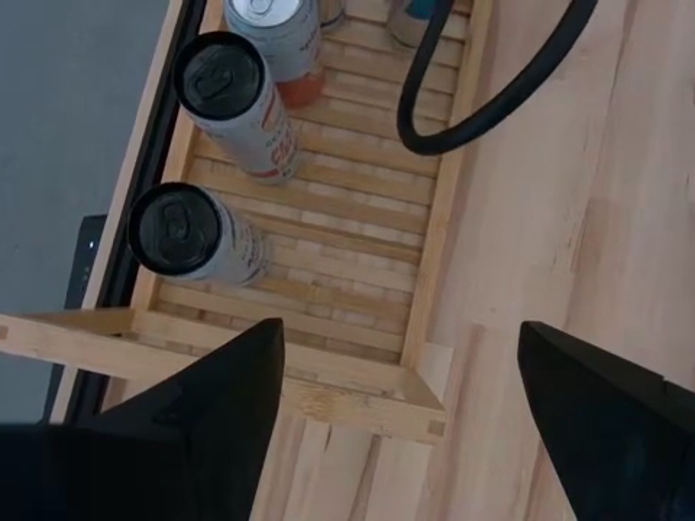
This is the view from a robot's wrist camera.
The distance from the fingertips to the can at (x=196, y=243) is 194 millimetres.
